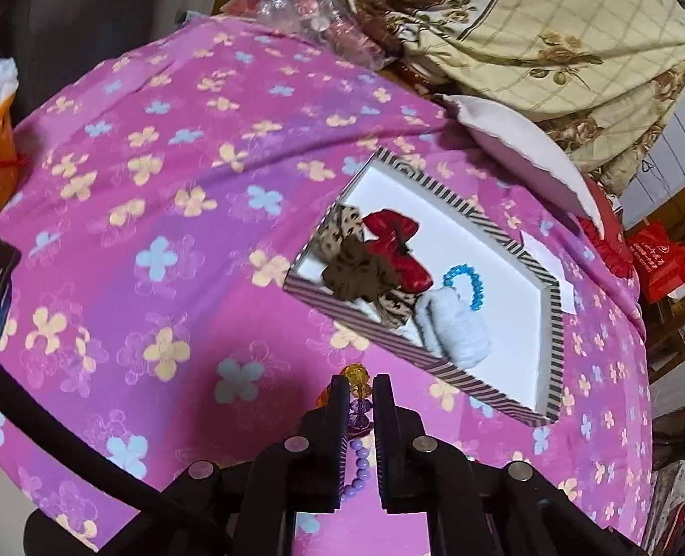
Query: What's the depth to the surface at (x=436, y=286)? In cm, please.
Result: ~33.3 cm
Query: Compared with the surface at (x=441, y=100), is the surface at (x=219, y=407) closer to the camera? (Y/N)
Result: Y
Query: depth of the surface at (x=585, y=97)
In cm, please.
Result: ~57.6 cm
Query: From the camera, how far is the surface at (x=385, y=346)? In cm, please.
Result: ~27.0 cm
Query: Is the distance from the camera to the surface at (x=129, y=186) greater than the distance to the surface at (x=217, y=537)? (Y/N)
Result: Y
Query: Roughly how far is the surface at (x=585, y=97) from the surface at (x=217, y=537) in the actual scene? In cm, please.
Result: ~107.5 cm
